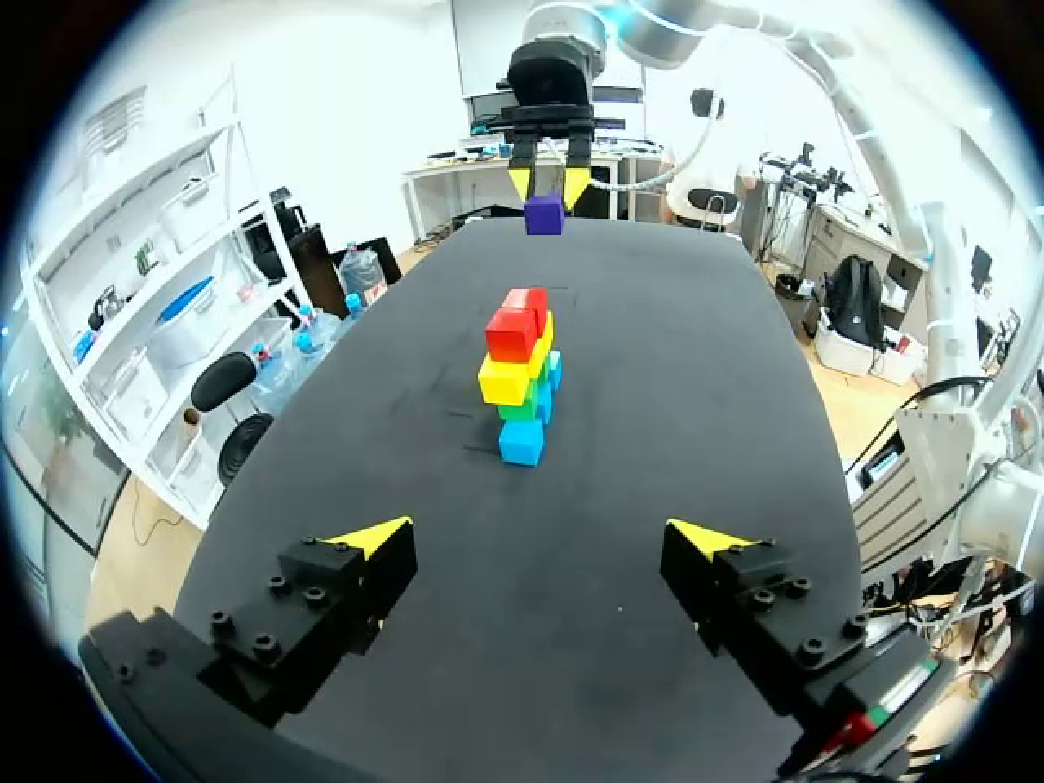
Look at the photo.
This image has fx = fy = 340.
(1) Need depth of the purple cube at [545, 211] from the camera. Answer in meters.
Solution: Approx. 0.253 m
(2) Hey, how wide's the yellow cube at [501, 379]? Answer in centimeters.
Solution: Approx. 3.7 cm
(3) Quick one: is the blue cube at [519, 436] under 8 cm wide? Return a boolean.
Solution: True
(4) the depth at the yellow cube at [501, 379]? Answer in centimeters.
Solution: Approx. 25.1 cm
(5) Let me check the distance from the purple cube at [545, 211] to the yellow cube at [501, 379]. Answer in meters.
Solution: Approx. 0.144 m
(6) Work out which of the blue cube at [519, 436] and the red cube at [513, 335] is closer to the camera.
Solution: The red cube
